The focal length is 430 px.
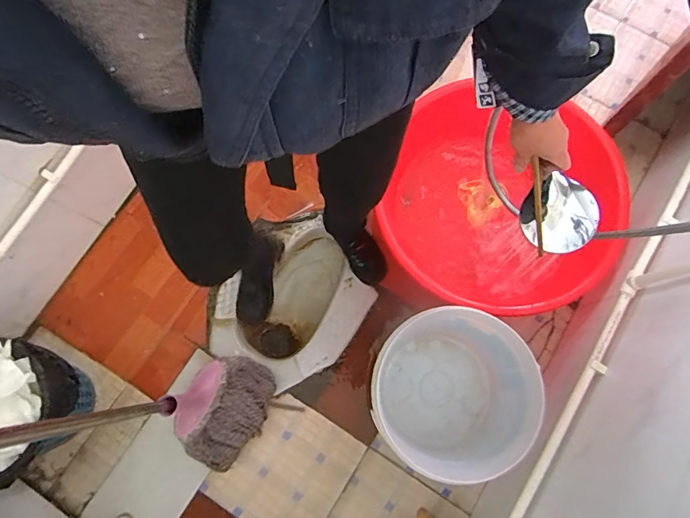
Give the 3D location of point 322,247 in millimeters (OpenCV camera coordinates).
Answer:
(-63, -34, 1271)

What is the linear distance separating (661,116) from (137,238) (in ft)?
4.729

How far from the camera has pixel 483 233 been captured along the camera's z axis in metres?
1.157

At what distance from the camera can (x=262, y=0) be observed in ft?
0.455

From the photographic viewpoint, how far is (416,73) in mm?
229

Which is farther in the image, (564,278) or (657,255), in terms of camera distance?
(564,278)

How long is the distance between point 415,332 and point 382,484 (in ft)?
1.208

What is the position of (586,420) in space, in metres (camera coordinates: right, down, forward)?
(0.454, 0.303, 0.791)

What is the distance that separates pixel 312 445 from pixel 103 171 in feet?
2.896

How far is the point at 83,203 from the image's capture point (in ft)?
3.726

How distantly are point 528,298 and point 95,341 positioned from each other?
3.622ft

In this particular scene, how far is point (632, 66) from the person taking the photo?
1276 mm

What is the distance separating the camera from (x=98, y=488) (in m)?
1.025

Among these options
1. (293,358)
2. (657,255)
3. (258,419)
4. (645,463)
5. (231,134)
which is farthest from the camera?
(293,358)

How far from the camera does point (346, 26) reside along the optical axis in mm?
180

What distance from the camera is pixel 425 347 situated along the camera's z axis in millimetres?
1110

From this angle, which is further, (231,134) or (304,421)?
(304,421)

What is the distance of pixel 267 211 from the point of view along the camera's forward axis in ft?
3.936

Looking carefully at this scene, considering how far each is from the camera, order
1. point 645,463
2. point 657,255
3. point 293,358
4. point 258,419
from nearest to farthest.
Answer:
point 645,463
point 657,255
point 258,419
point 293,358

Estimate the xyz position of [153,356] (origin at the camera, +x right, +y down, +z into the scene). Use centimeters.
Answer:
(-47.5, 24.2, 110.9)

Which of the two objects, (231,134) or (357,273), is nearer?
(231,134)

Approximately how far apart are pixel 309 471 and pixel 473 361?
0.477 m

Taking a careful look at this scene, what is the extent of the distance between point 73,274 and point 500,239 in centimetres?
110.9
